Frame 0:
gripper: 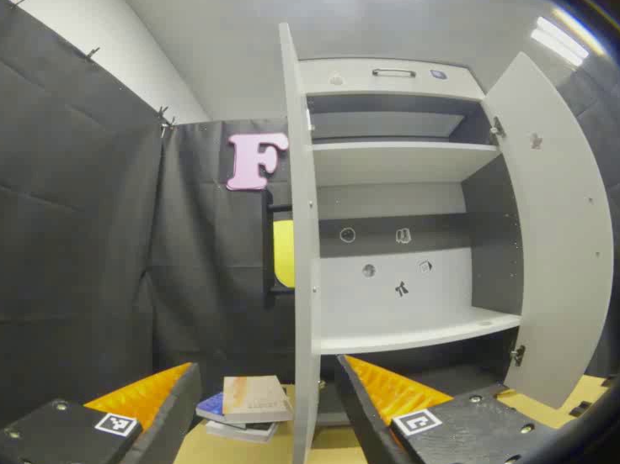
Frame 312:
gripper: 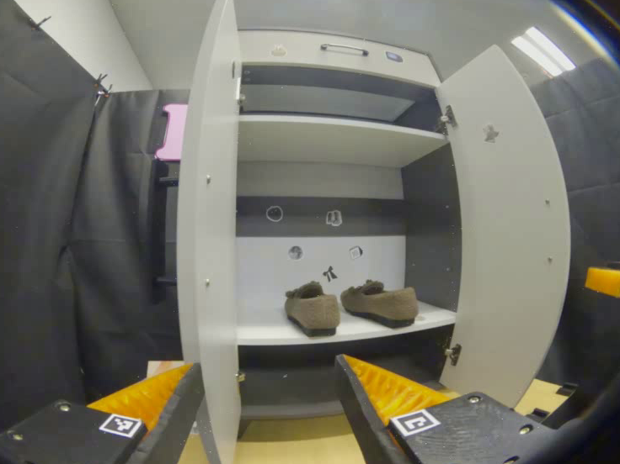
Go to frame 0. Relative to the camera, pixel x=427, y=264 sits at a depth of 742 mm.
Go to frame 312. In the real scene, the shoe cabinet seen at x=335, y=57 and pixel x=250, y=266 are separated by 652 mm, point to point.
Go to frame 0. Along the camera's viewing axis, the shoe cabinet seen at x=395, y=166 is 671 mm out.
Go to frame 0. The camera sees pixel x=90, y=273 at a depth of 675 mm.
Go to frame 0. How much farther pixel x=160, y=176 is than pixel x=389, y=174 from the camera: 377 mm.
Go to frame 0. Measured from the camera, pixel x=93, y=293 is 674 mm away.
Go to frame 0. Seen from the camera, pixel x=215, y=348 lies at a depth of 979 mm.
